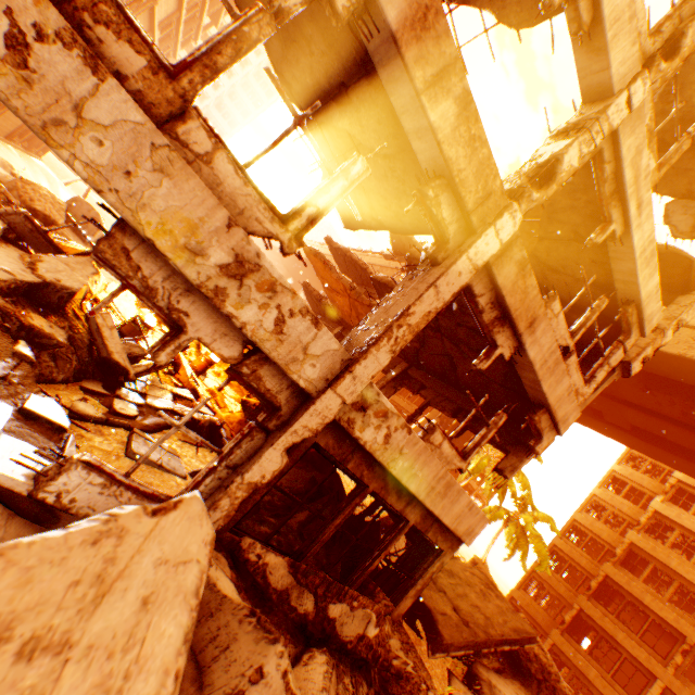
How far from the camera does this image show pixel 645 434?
2256 centimetres

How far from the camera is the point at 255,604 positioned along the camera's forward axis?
427 centimetres

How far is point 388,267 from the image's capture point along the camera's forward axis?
3612 cm

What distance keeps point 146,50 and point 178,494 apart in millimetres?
4172

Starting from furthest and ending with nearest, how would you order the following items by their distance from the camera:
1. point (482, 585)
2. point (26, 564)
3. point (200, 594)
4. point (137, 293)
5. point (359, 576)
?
point (482, 585)
point (359, 576)
point (137, 293)
point (200, 594)
point (26, 564)

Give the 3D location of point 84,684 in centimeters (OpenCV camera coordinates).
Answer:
(-150, 192, 198)

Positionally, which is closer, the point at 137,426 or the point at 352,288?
the point at 137,426

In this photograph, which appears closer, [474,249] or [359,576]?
[474,249]

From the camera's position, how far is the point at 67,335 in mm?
6391

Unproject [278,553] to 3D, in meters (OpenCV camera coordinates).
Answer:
(-0.91, 2.71, 4.57)

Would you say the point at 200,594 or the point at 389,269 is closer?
the point at 200,594

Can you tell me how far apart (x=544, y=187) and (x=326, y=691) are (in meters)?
6.76

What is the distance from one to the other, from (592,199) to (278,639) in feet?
26.8

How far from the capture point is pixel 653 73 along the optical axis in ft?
17.0

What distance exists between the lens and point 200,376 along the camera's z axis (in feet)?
40.4

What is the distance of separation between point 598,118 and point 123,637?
7.62 m

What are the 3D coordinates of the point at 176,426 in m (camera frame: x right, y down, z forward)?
(-1.82, 0.84, 3.71)

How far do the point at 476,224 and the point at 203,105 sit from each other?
67.4 m

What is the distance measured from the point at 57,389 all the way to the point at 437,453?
253 inches

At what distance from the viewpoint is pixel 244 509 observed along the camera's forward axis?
4352mm

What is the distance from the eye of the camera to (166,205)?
2.91 meters

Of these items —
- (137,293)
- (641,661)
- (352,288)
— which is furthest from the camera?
(641,661)

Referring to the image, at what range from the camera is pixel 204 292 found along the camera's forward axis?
3.25 metres
